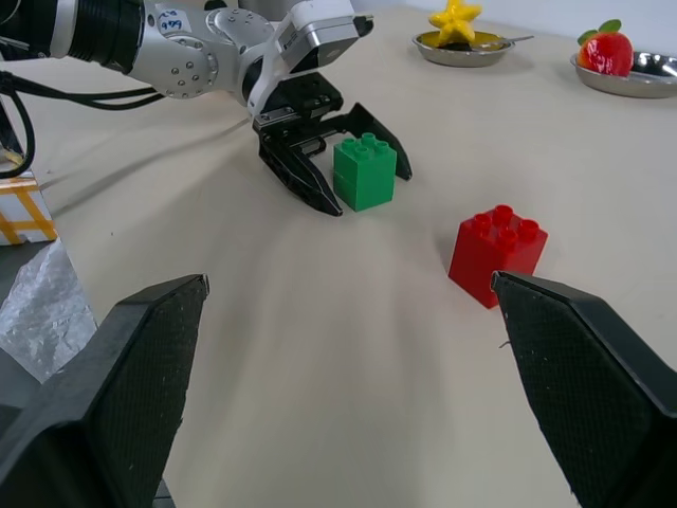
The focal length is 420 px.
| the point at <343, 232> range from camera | 0.28 m |
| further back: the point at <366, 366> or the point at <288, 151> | The point at <288, 151> |
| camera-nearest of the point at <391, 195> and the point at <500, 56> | The point at <391, 195> |
